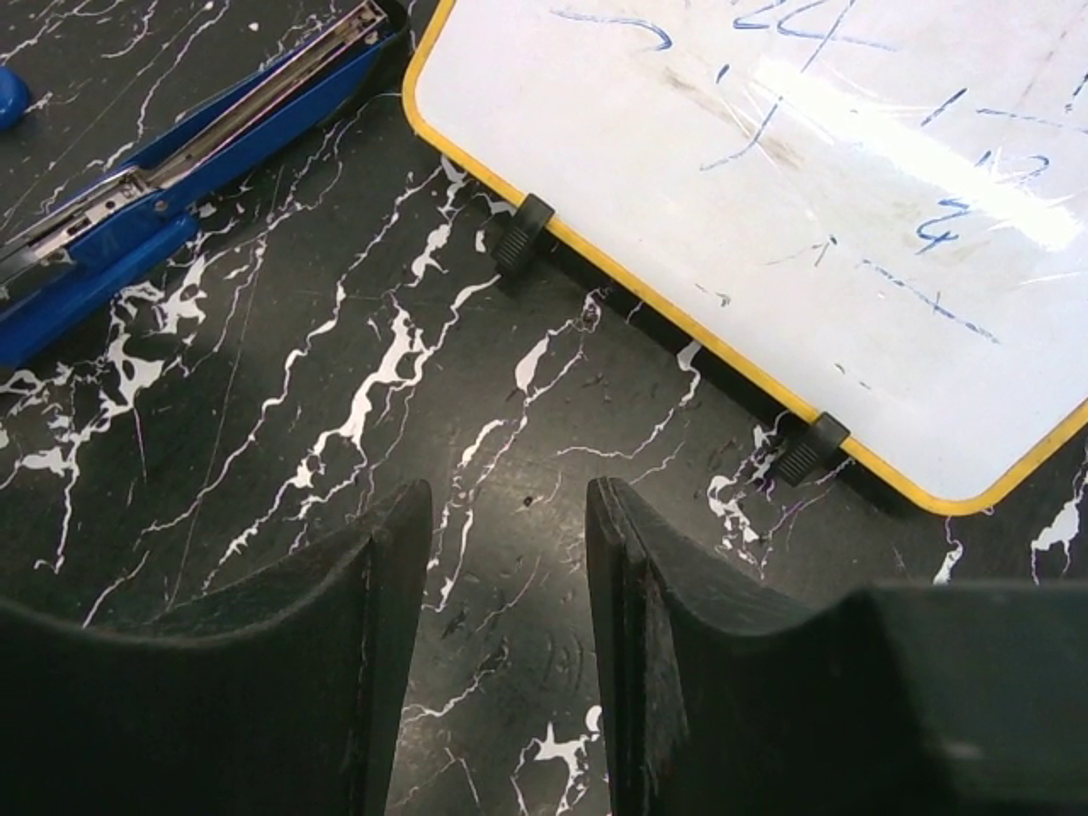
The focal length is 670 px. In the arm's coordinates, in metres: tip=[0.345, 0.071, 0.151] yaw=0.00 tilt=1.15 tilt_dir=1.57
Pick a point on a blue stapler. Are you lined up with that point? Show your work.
Blue stapler: at (62, 267)
Where the gripper would land if lowered vertically: (517, 540)
Gap right in the picture ≈ -0.195 m
Gap up in the picture ≈ 0.113 m
Picture right, in the arm's axes = (cos(yaw), sin(yaw)) = (cos(0.00), sin(0.00)) = (1.000, 0.000)
Picture up, in the arm's axes = (-sin(yaw), cos(yaw)) = (0.000, 1.000)
Move = gap right × picture right + gap up × picture up = -0.195 × (1.000, 0.000) + 0.113 × (0.000, 1.000) = (-0.195, 0.113) m
Goal = tip + move = (0.345, 0.071) + (-0.195, 0.113) = (0.150, 0.184) m
Distance to move = √((-0.195)² + 0.113²) = 0.225 m
Lined up (within 0.02 m)? 0.225 ≥ 0.02, so no
